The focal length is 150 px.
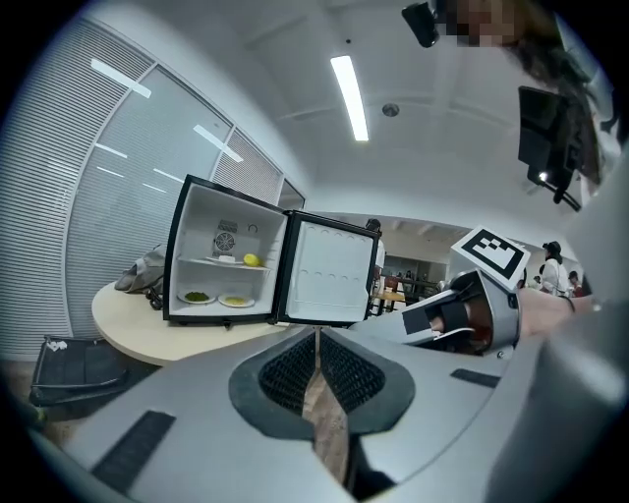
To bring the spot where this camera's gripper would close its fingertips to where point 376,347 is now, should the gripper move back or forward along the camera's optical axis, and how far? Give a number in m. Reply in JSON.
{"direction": "back", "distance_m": 0.039}

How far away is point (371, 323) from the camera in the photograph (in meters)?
0.113

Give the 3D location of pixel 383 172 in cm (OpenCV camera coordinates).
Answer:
(134.0, -158.4, 257.1)

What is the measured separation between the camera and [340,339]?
85mm

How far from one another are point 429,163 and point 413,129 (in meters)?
0.753

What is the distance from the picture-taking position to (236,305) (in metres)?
0.526

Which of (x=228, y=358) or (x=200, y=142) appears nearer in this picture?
(x=228, y=358)

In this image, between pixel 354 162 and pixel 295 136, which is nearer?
pixel 295 136

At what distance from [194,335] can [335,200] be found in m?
3.026

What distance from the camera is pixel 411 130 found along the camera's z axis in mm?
1850

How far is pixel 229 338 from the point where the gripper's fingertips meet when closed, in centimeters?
45.4

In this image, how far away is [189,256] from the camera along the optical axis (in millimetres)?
510

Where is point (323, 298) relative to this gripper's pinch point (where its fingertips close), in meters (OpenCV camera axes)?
(0.025, 0.134, 0.481)

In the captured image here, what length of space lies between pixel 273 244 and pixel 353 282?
38.1 cm

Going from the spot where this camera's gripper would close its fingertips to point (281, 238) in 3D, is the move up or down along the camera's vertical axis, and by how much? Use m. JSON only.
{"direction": "up", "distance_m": 0.112}

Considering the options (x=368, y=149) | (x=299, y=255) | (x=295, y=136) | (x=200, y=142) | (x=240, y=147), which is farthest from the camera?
(x=368, y=149)

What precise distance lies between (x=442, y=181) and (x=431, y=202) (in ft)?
1.703

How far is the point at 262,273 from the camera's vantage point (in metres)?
0.651

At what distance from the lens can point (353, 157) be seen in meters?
2.838

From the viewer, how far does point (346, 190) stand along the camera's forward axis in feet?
9.427

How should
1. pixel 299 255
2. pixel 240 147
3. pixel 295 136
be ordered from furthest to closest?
pixel 295 136 → pixel 240 147 → pixel 299 255

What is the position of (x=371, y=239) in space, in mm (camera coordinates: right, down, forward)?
(254, -60, 646)

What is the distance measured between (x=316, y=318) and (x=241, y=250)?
0.468 m

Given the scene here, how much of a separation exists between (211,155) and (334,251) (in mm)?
1635

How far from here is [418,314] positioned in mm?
97

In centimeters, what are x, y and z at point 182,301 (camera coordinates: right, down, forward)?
(-47.4, 17.3, 40.8)

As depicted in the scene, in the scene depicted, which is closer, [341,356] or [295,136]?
[341,356]
